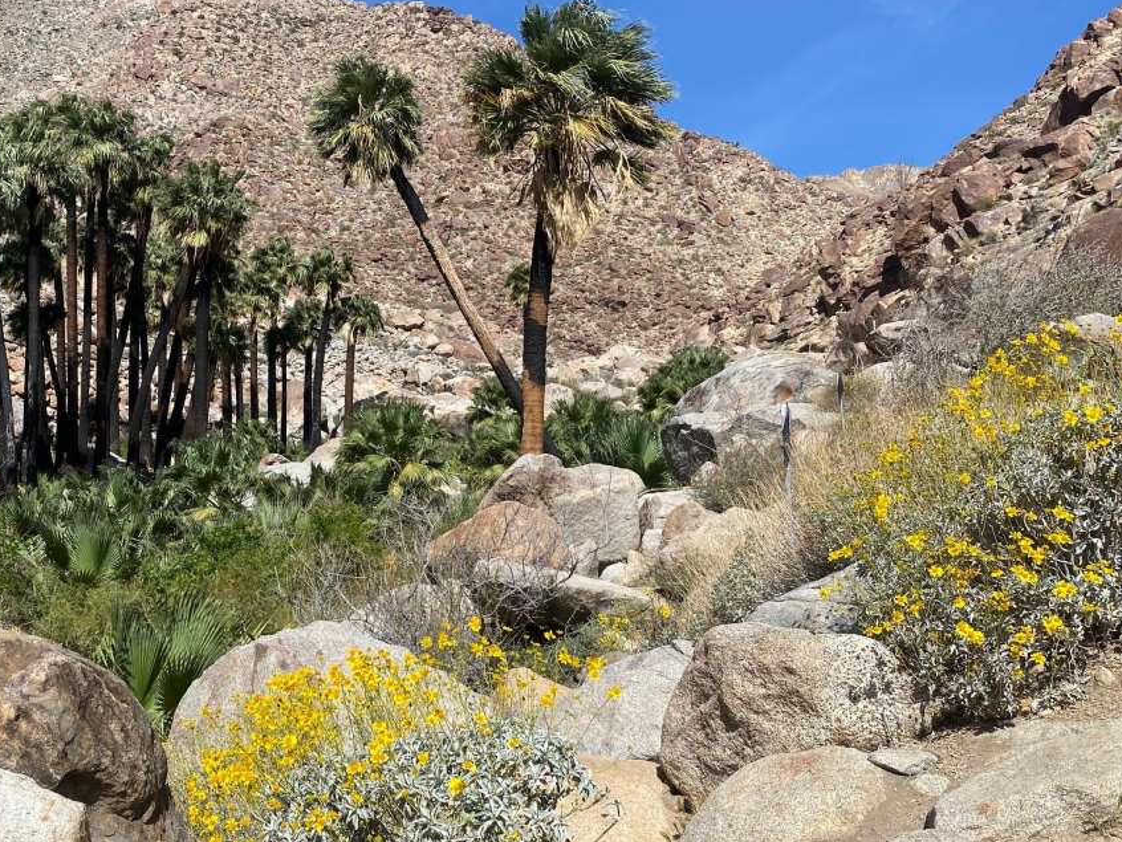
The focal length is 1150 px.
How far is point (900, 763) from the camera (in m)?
5.527
